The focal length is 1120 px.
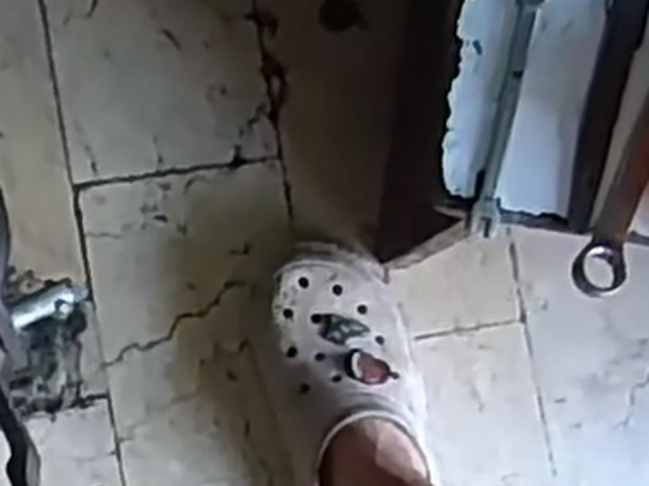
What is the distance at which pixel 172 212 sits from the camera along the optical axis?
0.783 metres

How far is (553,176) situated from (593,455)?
0.308 m

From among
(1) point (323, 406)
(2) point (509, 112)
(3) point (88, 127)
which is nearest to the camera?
(2) point (509, 112)

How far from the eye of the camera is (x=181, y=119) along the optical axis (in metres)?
0.793

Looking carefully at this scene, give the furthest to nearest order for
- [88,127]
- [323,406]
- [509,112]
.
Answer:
[88,127], [323,406], [509,112]

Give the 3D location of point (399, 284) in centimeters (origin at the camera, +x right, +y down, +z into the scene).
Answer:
(5.3, 3.0, 80.2)

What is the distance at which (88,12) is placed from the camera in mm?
790

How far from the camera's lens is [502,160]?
57.2 cm

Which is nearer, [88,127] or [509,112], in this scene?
[509,112]

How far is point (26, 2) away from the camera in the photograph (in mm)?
783

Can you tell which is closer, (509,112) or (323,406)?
(509,112)

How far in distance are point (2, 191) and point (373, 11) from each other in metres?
0.291

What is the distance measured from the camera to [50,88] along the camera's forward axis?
2.551 feet

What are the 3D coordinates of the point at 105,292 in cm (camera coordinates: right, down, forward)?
(-15.2, 3.4, 76.6)

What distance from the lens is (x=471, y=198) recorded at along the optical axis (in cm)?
56.7

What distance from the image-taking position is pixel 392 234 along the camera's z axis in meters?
0.803

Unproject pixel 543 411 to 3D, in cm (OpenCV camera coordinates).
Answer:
(15.6, 12.1, 80.5)

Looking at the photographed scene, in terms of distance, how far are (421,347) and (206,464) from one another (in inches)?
6.90

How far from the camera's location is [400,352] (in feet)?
2.463

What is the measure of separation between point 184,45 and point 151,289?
6.88 inches

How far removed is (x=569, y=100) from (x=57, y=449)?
1.317 ft

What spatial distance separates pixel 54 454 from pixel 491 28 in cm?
39.9

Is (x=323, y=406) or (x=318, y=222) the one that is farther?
(x=318, y=222)
